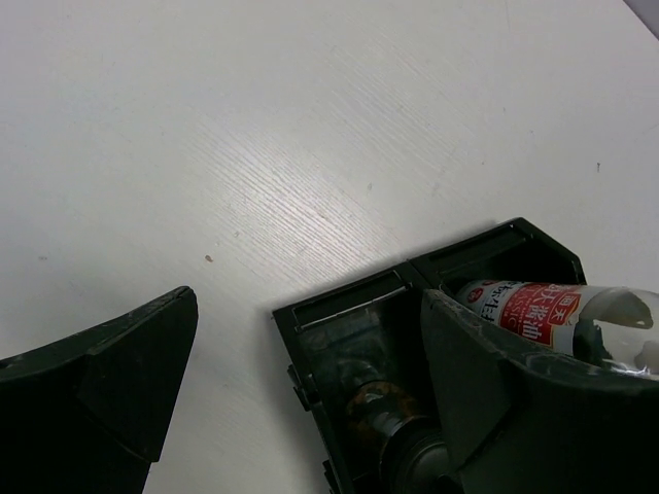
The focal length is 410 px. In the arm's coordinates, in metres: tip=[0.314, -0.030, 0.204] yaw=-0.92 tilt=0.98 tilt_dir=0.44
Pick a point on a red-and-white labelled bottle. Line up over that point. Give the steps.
Red-and-white labelled bottle: at (602, 326)
Going straight down, the gripper lands at: (249, 285)
Offset right in the image ≈ 0.168 m
Offset up in the image ≈ -0.020 m
Image right, in the arm's axes = (cos(yaw), sin(yaw)) = (cos(-0.92), sin(-0.92)) = (0.606, -0.796)
Image up, in the arm's axes = (-sin(yaw), cos(yaw)) = (0.796, 0.606)
Move = offset right × image right + offset up × image up = 0.168 × (0.606, -0.796) + (-0.020) × (0.796, 0.606) = (0.086, -0.146) m
New position = tip + move = (0.314, -0.030) + (0.086, -0.146) = (0.400, -0.176) m
Length of the move = √(0.086² + (-0.146)²) = 0.169 m
Lined up to begin with (within 0.02 m)? 0.169 ≥ 0.02, so no
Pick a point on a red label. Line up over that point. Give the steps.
Red label: at (541, 306)
Going straight down, the gripper lands at: (249, 285)
Offset right in the image ≈ 0.169 m
Offset up in the image ≈ -0.012 m
Image right, in the arm's axes = (cos(yaw), sin(yaw)) = (cos(-0.92), sin(-0.92)) = (0.606, -0.796)
Image up, in the arm's axes = (-sin(yaw), cos(yaw)) = (0.796, 0.606)
Move = offset right × image right + offset up × image up = 0.169 × (0.606, -0.796) + (-0.012) × (0.796, 0.606) = (0.093, -0.142) m
New position = tip + move = (0.314, -0.030) + (0.093, -0.142) = (0.407, -0.172) m
Length of the move = √(0.093² + (-0.142)²) = 0.170 m
Lined up to begin with (within 0.02 m)? 0.170 ≥ 0.02, so no
